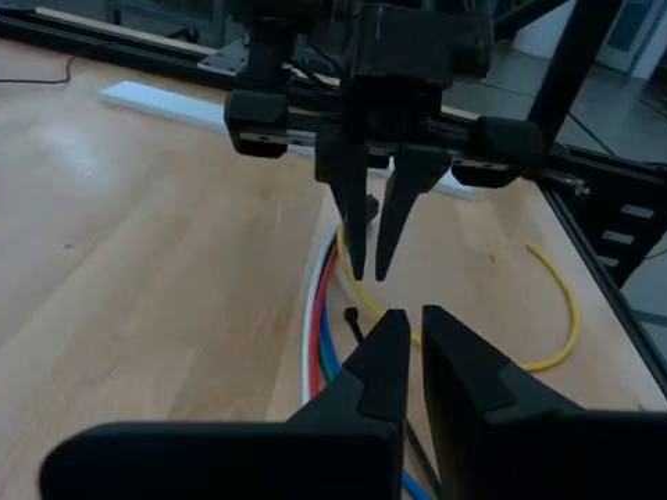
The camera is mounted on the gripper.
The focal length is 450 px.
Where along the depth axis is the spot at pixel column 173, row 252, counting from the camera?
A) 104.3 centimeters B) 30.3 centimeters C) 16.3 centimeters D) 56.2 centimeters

B

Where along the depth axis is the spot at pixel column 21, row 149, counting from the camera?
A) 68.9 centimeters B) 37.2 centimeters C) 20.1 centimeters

B

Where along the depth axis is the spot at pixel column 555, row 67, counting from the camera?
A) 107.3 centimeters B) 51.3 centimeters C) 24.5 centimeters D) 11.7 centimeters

B

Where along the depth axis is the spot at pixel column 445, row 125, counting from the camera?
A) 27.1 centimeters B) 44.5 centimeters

A

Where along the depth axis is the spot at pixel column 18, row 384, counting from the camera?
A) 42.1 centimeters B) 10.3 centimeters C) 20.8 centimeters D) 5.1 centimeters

C

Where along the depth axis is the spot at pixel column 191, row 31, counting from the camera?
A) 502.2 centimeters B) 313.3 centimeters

B

